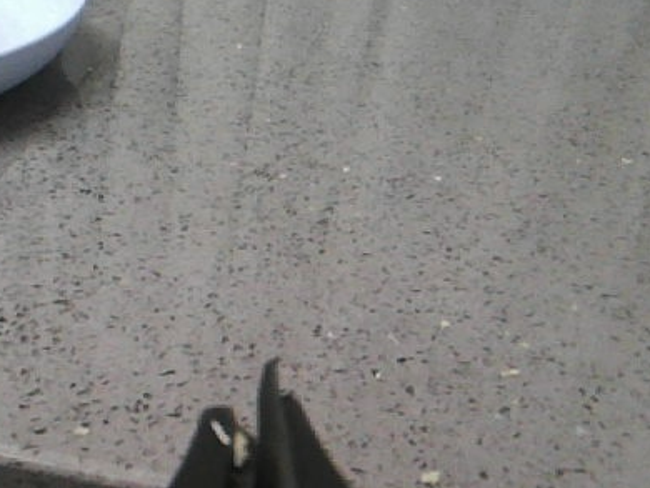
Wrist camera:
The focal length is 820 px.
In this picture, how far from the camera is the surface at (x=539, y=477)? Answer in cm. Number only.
19.5
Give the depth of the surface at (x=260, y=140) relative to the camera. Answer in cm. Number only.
31.6
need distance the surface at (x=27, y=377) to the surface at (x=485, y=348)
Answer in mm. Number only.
121
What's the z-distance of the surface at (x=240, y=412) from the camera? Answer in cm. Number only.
19.1
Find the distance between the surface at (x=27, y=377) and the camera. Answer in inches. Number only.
7.5
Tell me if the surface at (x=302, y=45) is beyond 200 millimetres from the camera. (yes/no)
Yes.
